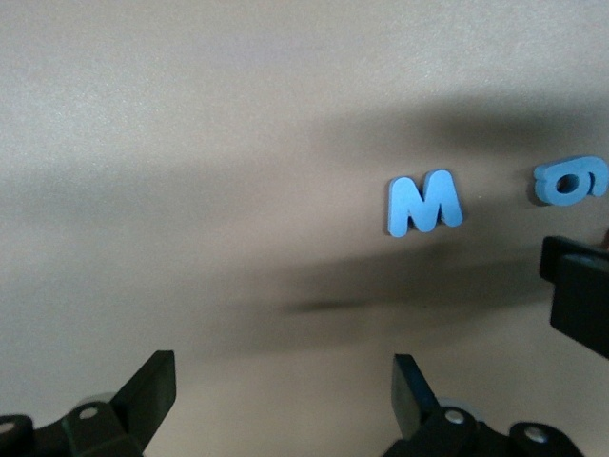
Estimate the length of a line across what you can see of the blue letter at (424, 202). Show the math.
Actual size: about 3.6 cm
Edge pixels: (388, 209), (457, 196)
Size in pixels = sqrt((457 - 388)^2 + (209 - 196)^2) = 70 px
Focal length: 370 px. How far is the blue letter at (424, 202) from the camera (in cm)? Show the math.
Distance from the camera = focal length * actual size / size in pixels = 370 * 3.6 / 70 = 19.0 cm
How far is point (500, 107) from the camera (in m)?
0.185
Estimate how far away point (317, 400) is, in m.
0.234
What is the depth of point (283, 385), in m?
0.230
